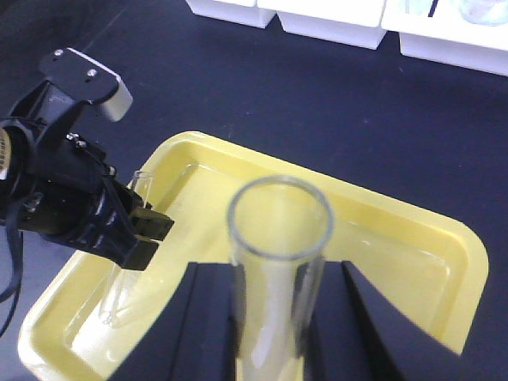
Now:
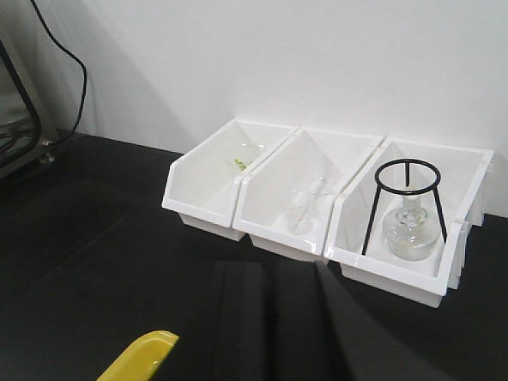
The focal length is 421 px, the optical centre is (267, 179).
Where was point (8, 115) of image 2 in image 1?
out of view
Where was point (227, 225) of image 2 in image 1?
[251, 3]
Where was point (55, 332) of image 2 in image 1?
hidden
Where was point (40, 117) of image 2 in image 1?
out of view
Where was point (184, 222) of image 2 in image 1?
[195, 12]
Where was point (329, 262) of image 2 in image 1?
[386, 35]
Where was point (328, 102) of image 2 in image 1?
out of view
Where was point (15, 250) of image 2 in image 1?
[3, 63]
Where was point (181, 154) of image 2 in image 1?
out of view
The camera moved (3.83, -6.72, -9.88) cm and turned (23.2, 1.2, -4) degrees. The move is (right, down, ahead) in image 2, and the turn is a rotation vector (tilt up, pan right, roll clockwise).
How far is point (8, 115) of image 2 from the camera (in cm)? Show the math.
Same point in image 1: out of view, so can't triangulate
Depth by eye ≈ 100.2 cm
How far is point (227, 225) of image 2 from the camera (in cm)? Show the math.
Same point in image 1: (251, 3)
Lens distortion: small
Corrected for the turn = (251, 3) rotated by (-23.2, -1.2, 4) degrees = (249, 182)
Shift in y = 182 − 225 = -43 px
Pixels from centre = 182 − 179 = 3 px
Depth = (focal length × move down − pixels from centre × move ahead) ÷ shift = (421 × (-6.72) − 3 × (-9.88)) ÷ (-43) = (-2829.12 − (-29.64)) ÷ (-43) = -2799.48 ÷ (-43) = 65.1 cm
